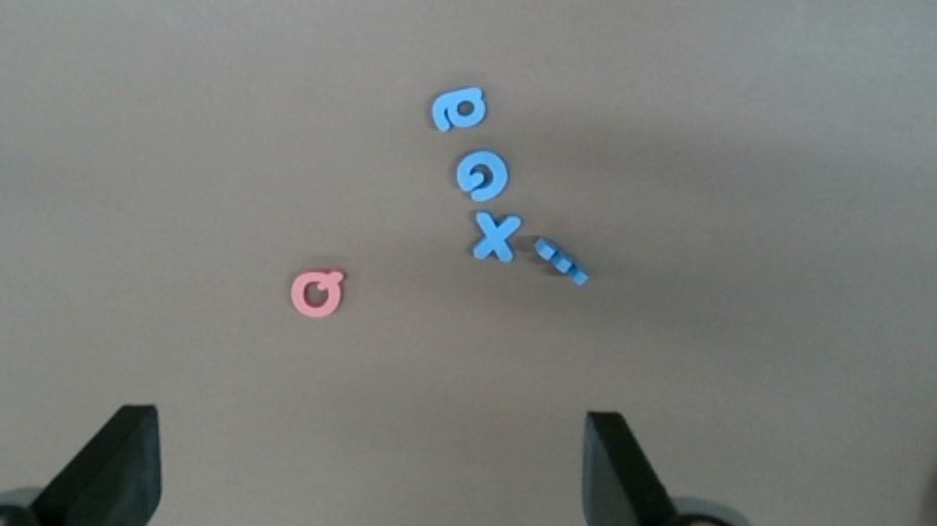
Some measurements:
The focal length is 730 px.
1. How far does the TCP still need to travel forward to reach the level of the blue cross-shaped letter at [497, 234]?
Roughly 31.3 cm
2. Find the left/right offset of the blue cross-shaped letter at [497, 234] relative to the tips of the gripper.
6.2 cm right
